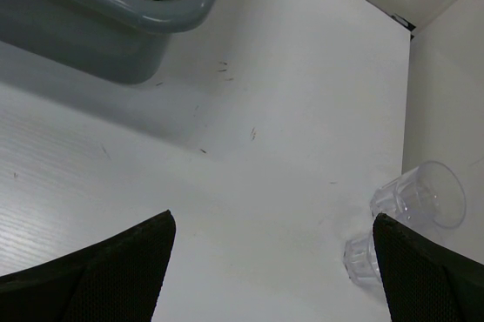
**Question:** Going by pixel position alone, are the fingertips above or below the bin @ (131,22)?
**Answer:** The fingertips appear below the bin @ (131,22) in the shot.

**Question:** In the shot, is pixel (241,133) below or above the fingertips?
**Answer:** In the shot, pixel (241,133) is above the fingertips.

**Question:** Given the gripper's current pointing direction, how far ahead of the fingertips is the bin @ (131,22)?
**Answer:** I'd say 6.0 inches.

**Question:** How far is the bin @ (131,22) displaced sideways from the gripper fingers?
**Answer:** Probably 4.1 inches to the left.

